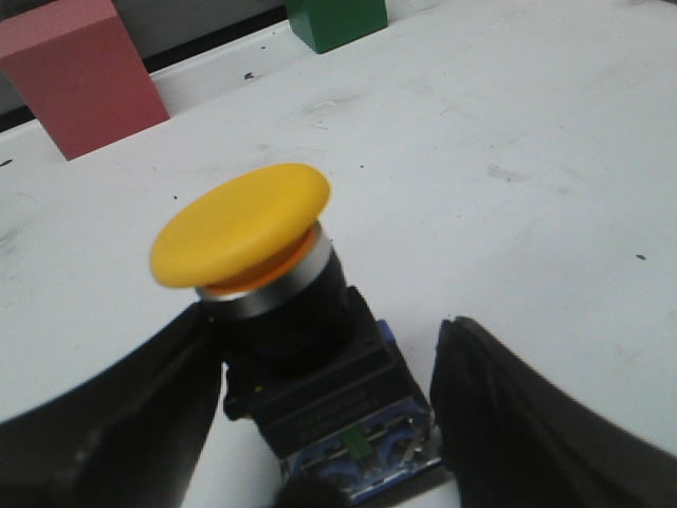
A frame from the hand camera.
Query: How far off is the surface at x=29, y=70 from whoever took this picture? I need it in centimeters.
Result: Around 25.2 cm
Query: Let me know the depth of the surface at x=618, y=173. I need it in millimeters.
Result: Around 194 mm
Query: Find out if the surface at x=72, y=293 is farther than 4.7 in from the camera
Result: Yes
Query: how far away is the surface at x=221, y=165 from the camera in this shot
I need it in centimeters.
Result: Around 25.1 cm
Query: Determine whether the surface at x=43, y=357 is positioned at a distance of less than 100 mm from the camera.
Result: No
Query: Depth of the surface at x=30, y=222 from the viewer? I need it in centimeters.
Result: Around 25.1 cm
